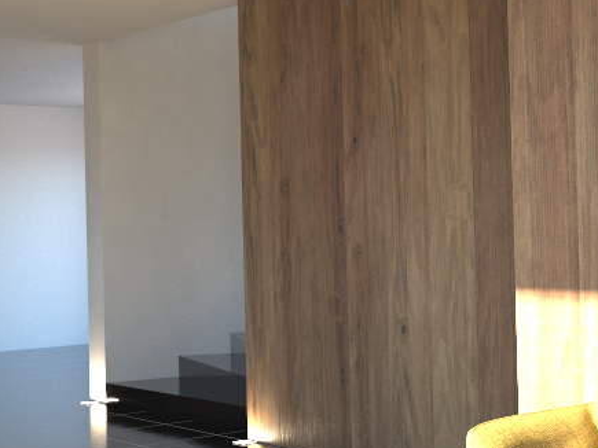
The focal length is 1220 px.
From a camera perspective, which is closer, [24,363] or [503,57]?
[503,57]

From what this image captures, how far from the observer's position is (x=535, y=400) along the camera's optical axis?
4719mm

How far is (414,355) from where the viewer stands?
6313 mm

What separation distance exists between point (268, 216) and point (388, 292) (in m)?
1.06

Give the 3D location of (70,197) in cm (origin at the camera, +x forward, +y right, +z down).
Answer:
(1364, -258, -30)

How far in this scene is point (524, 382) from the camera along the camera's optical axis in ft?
15.6

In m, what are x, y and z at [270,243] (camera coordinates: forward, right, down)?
(7.18, -0.17, 0.12)

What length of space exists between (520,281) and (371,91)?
2032mm

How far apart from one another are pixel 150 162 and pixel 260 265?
227 centimetres

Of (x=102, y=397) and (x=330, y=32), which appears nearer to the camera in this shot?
(x=330, y=32)

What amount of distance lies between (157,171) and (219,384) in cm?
179

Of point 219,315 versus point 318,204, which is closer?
point 318,204

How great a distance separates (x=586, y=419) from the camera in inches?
160

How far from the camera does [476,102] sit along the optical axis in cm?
597

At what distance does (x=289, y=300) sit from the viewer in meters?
7.05

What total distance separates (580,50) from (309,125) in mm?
2546

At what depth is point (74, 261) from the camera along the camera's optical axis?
538 inches

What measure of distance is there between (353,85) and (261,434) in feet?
7.10

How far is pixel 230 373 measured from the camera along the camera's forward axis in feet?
27.0

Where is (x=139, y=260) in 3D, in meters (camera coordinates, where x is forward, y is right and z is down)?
(9.15, -1.21, 0.28)

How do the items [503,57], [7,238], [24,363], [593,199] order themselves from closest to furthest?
[593,199], [503,57], [24,363], [7,238]

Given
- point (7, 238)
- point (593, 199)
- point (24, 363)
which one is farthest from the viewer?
point (7, 238)

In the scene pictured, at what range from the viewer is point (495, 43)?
5878 millimetres
